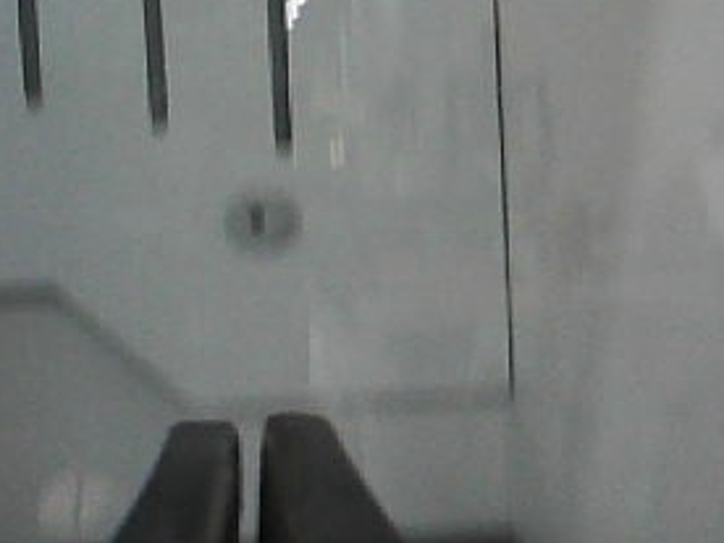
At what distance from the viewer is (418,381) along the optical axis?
106.3cm

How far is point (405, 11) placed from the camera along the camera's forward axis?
1.019 metres

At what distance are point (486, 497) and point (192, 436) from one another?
1.008 meters

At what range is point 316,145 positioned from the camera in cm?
102.4

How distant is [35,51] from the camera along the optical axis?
993mm

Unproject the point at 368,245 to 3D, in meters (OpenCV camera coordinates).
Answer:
(0.005, -0.021, 1.040)

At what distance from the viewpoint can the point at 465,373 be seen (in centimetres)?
106.4

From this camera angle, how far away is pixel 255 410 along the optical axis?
1053 millimetres

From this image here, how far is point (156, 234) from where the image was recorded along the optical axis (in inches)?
40.19

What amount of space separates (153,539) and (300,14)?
0.943 metres

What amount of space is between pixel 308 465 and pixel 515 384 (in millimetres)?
947

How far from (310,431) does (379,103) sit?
922 millimetres

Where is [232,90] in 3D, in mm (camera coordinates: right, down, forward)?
(-102, -143, 1012)

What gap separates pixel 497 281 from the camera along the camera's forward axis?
104.6 centimetres

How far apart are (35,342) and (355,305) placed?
26.1cm

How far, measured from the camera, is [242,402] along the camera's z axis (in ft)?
3.443

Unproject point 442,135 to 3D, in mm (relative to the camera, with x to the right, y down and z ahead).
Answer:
(64, -108, 1034)
